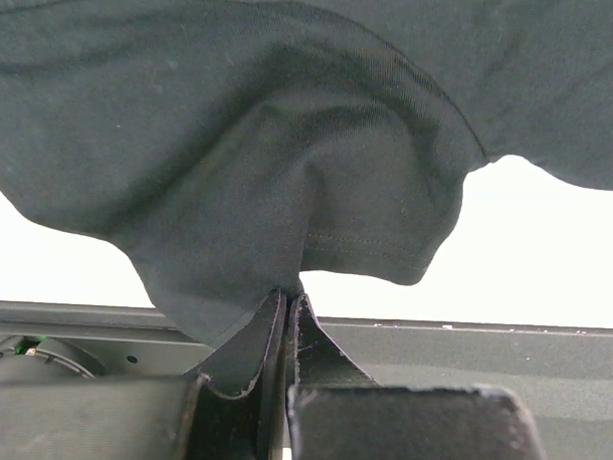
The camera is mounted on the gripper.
1. Tell me the distance from the viewpoint to the surface at (457,11). Round it. Tell me briefly.
Estimated at 5in.
2. how about the surface at (578,256), is it farther than 11in from the camera
Yes or no?
No.
3. Taking depth into account, what's the distance between the surface at (352,18) and the surface at (246,219)? Round it. Tell me briefly.
Straight line: 3in.
